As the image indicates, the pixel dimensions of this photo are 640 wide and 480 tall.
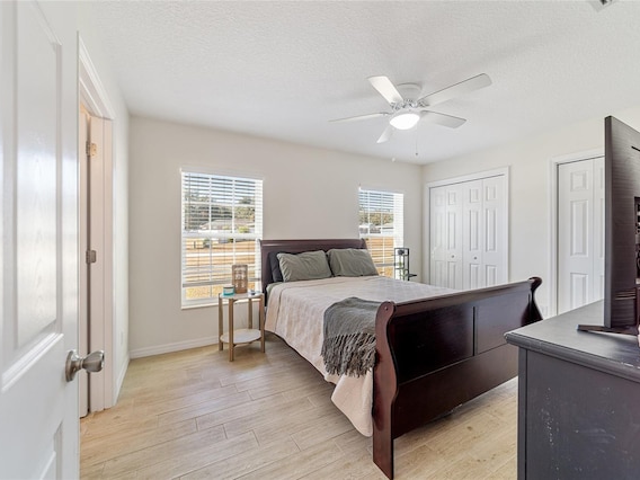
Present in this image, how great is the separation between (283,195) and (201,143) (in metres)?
1.13

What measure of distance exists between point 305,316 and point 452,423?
4.30ft

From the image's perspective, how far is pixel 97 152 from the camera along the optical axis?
214cm

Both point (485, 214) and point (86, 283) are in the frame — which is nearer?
point (86, 283)

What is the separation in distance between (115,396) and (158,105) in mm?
2533

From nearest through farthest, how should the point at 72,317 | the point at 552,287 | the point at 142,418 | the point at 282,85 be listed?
the point at 72,317
the point at 142,418
the point at 282,85
the point at 552,287

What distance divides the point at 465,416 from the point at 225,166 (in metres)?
3.36

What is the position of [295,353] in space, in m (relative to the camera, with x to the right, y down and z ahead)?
(-0.25, 1.22, 3.13)

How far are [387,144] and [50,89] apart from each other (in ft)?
12.4

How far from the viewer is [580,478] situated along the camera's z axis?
0.71 m

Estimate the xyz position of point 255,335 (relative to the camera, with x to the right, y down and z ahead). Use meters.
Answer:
(-0.70, 1.04, 3.18)

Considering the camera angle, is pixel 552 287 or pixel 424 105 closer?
pixel 424 105

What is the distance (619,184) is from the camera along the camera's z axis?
78cm

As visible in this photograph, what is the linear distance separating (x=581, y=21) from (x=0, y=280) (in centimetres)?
274

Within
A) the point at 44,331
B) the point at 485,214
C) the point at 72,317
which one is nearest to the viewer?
the point at 44,331

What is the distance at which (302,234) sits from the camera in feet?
13.1

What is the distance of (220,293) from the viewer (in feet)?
11.4

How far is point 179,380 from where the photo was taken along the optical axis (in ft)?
8.43

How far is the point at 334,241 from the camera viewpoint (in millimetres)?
4168

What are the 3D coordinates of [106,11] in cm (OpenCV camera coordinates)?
(-121, -130, 169)

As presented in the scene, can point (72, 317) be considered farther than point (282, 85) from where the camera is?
No

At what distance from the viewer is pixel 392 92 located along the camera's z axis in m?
2.05

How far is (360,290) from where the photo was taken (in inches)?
117
